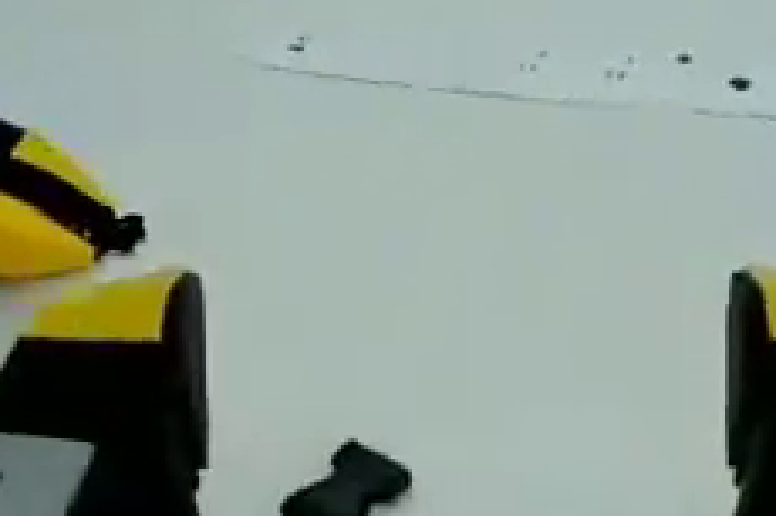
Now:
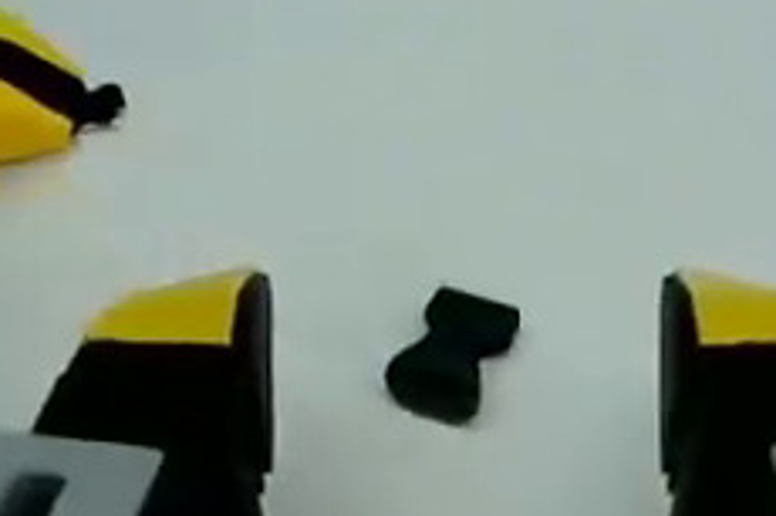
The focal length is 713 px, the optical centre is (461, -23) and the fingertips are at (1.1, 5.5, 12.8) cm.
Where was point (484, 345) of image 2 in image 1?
[375, 493]
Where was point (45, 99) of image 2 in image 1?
[73, 227]
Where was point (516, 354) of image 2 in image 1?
[408, 504]
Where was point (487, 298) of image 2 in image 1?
[387, 456]
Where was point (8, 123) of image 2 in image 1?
[39, 244]
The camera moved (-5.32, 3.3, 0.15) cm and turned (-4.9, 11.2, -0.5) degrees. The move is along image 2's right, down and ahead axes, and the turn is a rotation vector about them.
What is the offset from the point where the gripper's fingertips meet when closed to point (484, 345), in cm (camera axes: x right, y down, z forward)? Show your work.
Same point in image 1: (375, 493)
Lens distortion: too large to triangulate
Depth ≈ 13.6 cm
Right of the camera ≈ 0.5 cm
Down from the camera ≈ 7.8 cm
From the fingertips = (right, down, depth) - fingertips = (0.5, 7.8, 13.6) - (1.1, 5.5, 12.8) = (-0.6, 2.3, 0.8) cm
Is that point where the fingertips would close? no
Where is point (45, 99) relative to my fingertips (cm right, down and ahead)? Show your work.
Same point in image 1: (73, 227)
Lens distortion: too large to triangulate
Depth ≈ 20.4 cm
Right of the camera ≈ -13.7 cm
Down from the camera ≈ 4.0 cm
From the fingertips = (right, down, depth) - fingertips = (-13.7, 4.0, 20.4) - (1.1, 5.5, 12.8) = (-14.8, -1.5, 7.6) cm
Is that point where the fingertips would close? no
